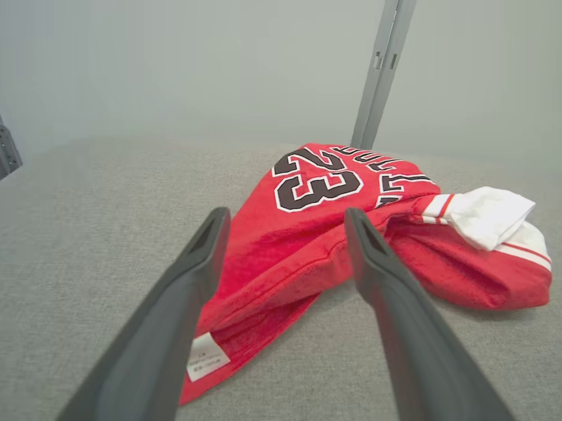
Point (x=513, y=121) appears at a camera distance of 67.0 centimeters.
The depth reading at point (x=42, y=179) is 31.5 centimeters.
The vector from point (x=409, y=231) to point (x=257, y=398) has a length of 16.8 centimeters.
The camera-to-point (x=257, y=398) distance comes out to 17.4 centimeters.
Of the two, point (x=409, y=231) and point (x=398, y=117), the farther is point (x=398, y=117).
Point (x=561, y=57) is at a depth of 58.5 centimeters.
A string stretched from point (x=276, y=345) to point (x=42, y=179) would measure 32.0 centimeters.
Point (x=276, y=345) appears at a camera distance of 19.8 centimeters.
